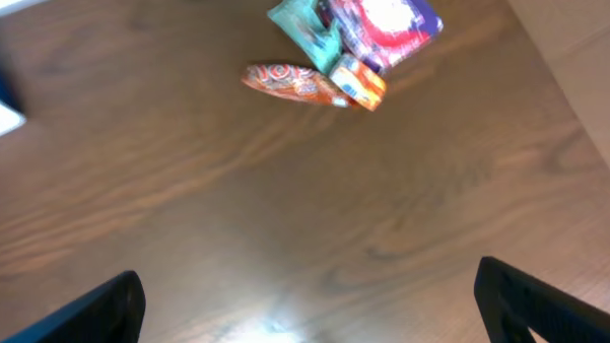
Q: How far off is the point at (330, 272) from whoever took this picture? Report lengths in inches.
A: 17.9 in.
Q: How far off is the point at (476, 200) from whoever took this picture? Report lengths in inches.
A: 19.3 in.
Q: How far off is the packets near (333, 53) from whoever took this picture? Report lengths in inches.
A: 18.4 in.
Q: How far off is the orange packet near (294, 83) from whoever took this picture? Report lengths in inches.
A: 18.5 in.
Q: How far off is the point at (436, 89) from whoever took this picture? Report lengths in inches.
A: 20.0 in.
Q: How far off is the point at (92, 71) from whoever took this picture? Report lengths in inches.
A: 18.3 in.
